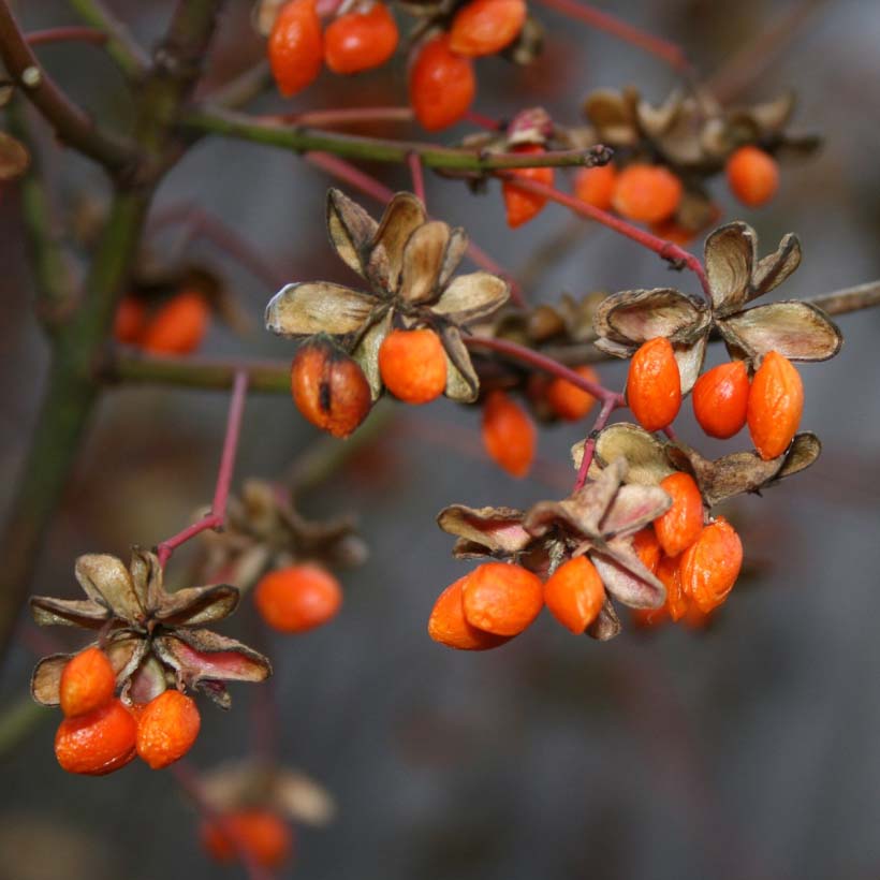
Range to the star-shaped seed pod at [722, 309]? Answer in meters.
~0.118 m

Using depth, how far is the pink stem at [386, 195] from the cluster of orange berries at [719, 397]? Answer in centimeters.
~3.5 cm

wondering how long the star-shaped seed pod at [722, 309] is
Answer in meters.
~0.015 m

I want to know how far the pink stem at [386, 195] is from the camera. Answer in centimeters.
~13.7 cm

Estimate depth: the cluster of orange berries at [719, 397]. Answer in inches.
~4.5 in

